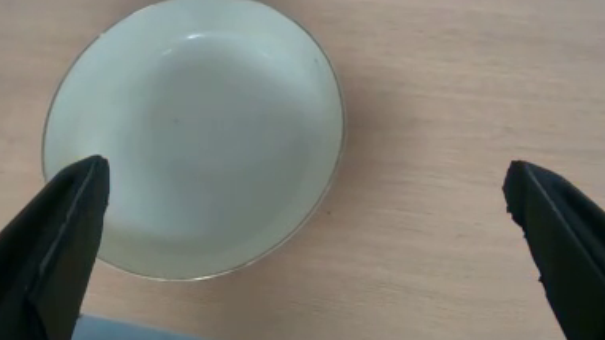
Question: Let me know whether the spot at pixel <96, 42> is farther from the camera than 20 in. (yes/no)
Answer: no

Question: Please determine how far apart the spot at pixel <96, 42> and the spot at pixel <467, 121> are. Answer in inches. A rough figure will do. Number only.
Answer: 7

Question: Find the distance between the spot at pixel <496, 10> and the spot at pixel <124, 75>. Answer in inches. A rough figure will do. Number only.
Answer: 8

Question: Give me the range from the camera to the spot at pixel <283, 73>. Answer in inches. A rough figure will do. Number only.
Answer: 10

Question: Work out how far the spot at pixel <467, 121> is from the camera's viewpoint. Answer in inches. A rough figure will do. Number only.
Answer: 10

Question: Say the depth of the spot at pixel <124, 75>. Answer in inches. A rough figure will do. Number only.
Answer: 11

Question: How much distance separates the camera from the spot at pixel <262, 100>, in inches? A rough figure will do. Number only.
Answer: 10

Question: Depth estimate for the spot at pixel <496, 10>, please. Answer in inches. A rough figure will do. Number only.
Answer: 11

